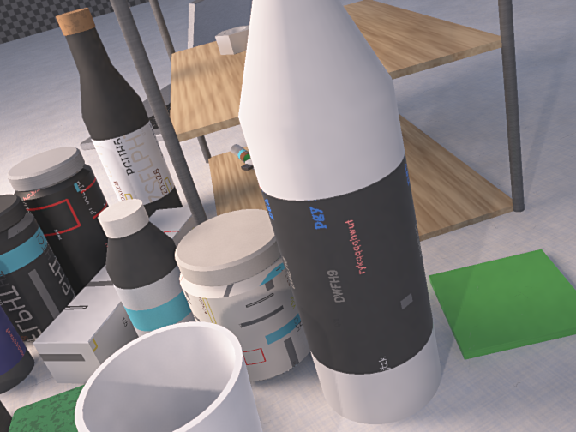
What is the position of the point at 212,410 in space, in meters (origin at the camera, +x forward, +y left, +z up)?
(0.211, 0.028, -0.072)

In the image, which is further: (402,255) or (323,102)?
(402,255)

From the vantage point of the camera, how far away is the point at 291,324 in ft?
1.20

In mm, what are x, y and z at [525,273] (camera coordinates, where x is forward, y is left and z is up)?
(397, -171, -41)

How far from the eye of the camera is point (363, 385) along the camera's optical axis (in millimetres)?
311

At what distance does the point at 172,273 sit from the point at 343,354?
149 millimetres

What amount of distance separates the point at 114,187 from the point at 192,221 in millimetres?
112

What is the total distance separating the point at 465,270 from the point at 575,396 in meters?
0.13

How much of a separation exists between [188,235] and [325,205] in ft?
0.49

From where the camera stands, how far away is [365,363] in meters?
0.30

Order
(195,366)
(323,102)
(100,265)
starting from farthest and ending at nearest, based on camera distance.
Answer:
(100,265) → (195,366) → (323,102)

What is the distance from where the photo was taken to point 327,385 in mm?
332

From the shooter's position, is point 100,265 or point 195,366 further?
point 100,265

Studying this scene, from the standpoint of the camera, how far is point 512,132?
444mm

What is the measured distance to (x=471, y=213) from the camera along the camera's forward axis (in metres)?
0.48

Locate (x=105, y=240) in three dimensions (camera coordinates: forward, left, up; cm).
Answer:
(52.5, 16.5, -2.2)

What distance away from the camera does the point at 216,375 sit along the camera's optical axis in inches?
10.63

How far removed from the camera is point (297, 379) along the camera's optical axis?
37.4cm

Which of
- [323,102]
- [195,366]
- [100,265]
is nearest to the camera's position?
[323,102]

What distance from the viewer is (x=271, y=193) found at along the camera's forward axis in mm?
271

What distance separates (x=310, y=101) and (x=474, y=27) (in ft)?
3.15

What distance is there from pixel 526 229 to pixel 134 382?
33.4 centimetres
